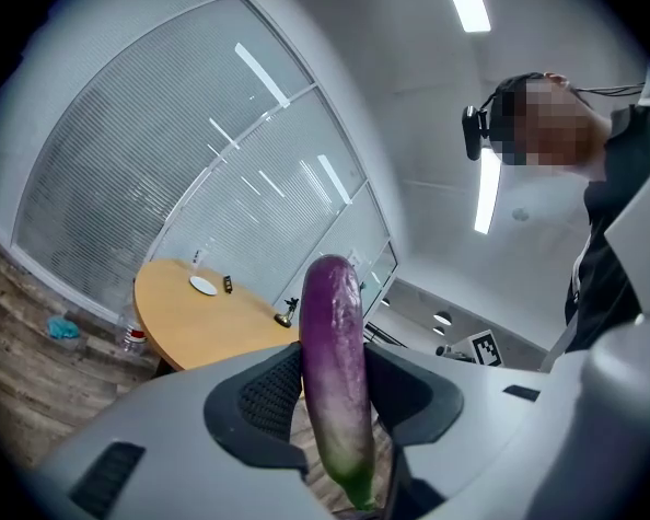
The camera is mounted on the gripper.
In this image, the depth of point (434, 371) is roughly 5.3 cm.
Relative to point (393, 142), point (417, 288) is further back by 117.4 cm.
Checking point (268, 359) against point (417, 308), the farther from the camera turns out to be point (417, 308).
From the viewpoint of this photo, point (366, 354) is 9.1 cm away.
